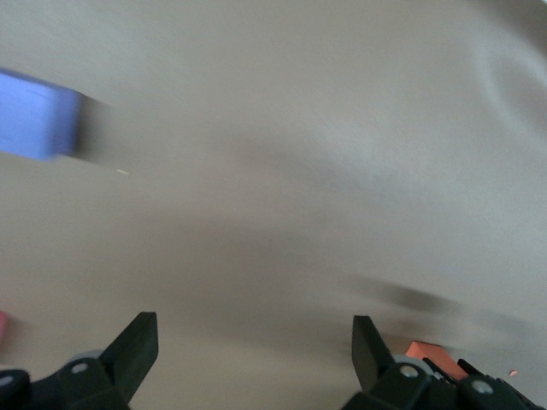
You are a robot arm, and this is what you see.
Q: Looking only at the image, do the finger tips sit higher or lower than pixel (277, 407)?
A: higher
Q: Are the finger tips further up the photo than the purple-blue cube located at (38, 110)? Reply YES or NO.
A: NO
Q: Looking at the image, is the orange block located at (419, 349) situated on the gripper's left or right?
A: right
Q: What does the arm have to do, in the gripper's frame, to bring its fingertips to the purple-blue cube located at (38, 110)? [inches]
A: left by 6.9 in, up by 5.1 in and forward by 4.1 in
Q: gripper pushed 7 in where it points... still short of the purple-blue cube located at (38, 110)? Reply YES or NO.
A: NO
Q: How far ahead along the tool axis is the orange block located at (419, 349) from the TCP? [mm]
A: approx. 319 mm
